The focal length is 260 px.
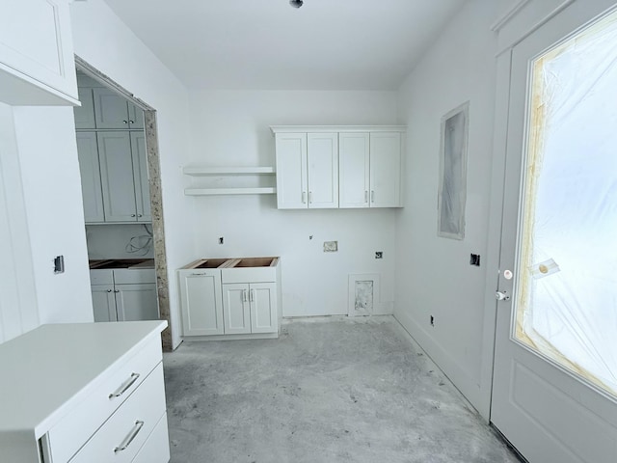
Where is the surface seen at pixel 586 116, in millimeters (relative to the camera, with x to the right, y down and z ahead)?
(1212, -502, 1132)

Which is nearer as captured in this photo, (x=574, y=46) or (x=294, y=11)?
(x=574, y=46)

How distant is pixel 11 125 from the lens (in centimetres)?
121

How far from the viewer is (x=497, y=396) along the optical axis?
1634mm

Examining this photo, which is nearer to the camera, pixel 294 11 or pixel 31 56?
pixel 31 56

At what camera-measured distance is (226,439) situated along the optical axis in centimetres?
166

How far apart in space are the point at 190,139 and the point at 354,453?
3.50 metres

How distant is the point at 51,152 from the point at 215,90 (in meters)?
2.25

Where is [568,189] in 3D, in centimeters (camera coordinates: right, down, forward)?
(121, -19, 121)

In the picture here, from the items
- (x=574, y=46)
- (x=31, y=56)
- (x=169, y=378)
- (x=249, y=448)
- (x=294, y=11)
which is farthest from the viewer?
(x=169, y=378)

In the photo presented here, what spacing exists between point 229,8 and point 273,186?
70.3 inches

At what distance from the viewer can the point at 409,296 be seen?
3049mm

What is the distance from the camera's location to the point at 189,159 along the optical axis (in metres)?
3.26

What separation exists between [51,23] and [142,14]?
120 centimetres

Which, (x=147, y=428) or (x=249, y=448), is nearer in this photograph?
(x=147, y=428)

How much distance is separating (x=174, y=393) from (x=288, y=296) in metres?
1.67

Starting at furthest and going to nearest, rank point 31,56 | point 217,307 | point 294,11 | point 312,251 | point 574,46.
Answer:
point 312,251 → point 217,307 → point 294,11 → point 574,46 → point 31,56

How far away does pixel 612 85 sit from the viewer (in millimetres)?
1038

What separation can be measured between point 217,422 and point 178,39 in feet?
9.99

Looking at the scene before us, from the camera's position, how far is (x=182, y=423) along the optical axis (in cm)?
179

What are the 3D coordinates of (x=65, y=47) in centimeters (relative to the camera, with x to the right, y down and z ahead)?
(-103, -77, 109)

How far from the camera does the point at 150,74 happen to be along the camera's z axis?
7.93ft

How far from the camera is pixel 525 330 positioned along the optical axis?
144cm
